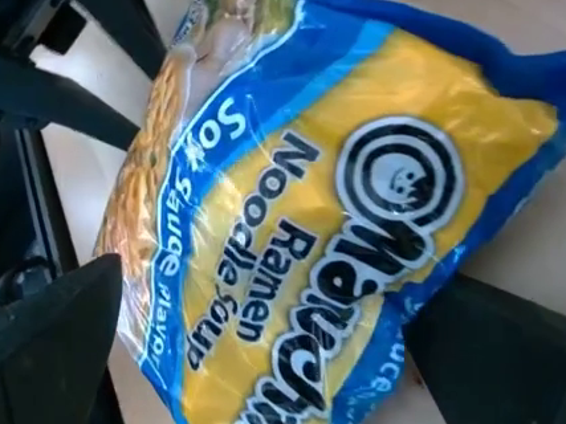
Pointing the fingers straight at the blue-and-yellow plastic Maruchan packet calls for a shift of 1.3 centimetres right and 4.0 centimetres up.
